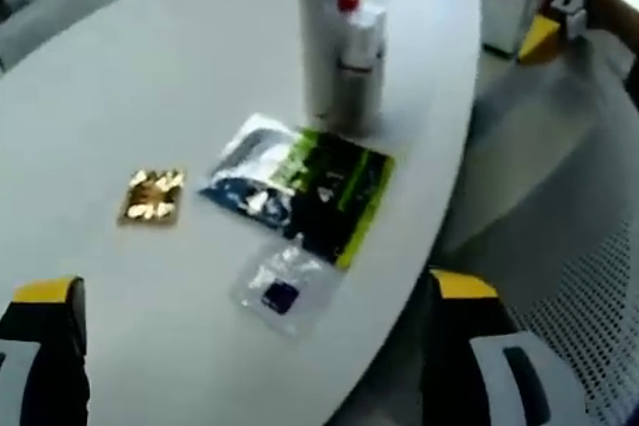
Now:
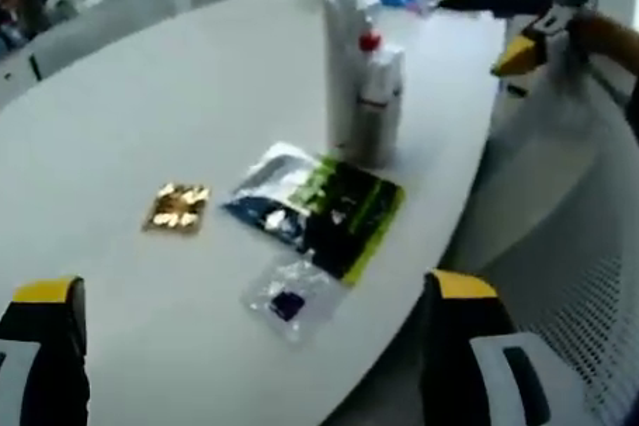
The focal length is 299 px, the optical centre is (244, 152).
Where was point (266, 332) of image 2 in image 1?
[260, 328]
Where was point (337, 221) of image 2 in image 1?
[325, 199]
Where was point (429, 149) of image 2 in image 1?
[414, 114]
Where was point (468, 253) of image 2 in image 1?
[464, 224]
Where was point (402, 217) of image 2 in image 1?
[393, 188]
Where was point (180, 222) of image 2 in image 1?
[156, 213]
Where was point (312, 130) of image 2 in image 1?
[288, 100]
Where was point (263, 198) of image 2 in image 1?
[242, 179]
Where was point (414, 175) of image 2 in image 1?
[402, 141]
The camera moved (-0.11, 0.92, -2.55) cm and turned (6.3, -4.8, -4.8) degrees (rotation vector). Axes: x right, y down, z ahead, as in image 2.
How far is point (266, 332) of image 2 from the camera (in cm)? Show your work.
Match in image 1: (260, 328)
Lens distortion: too large to triangulate
Depth by eye ≈ 19.3 cm
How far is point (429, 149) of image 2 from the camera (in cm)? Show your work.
Match in image 1: (414, 114)
Lens distortion: too large to triangulate
Depth by eye ≈ 30.3 cm
